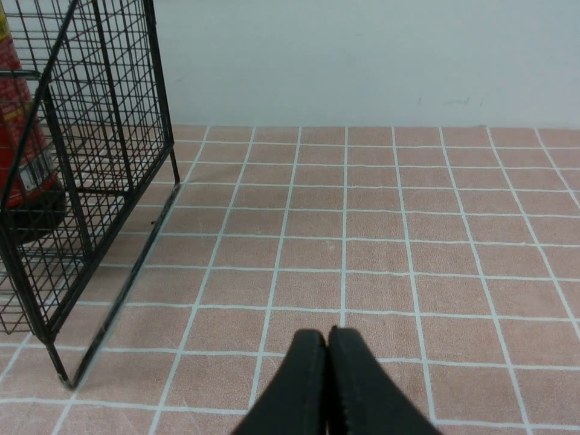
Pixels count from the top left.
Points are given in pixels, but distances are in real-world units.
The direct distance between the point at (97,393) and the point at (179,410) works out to 51 millimeters.
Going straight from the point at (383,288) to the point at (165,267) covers 163 millimeters.
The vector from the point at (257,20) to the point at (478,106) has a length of 250 millimeters.
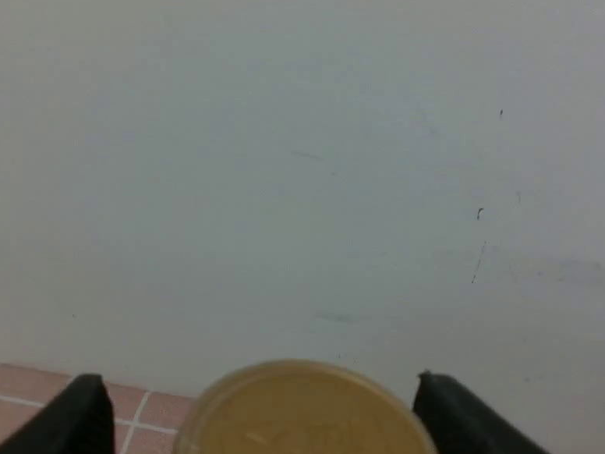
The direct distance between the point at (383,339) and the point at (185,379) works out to 127 millimeters.
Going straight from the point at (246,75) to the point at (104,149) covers 83 millimeters.
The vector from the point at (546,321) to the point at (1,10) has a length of 294 millimeters.
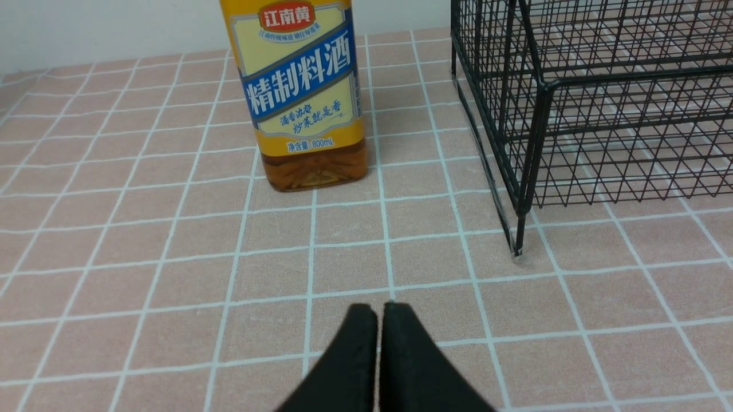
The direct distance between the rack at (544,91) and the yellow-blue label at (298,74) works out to 146 millimeters.
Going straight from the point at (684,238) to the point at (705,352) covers 82 millimeters.
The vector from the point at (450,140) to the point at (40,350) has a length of 307 millimeters.
